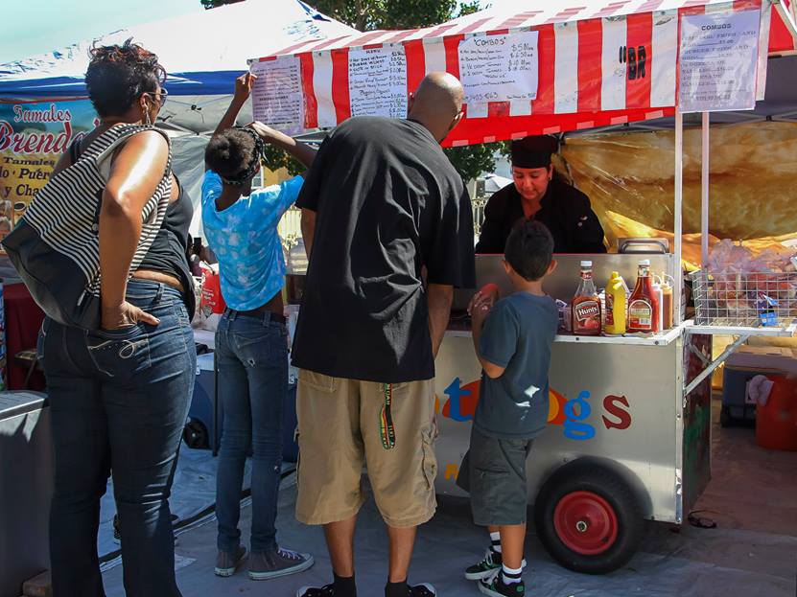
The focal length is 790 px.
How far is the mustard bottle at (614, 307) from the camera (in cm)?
306.6
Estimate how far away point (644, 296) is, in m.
3.062
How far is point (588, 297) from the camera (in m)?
3.098
